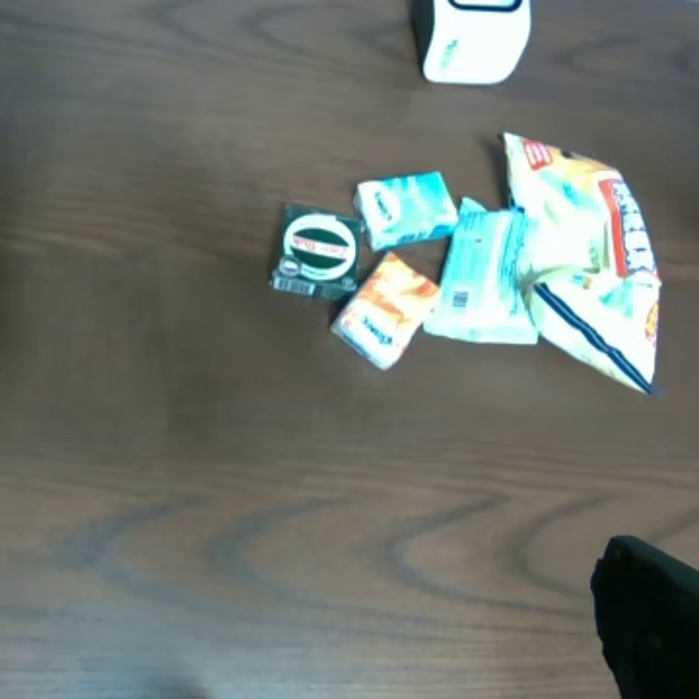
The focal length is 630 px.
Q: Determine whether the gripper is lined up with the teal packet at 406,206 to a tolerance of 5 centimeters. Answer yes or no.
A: no
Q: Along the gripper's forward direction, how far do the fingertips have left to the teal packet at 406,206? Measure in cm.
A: 42
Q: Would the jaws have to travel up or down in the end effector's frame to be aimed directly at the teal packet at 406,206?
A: down
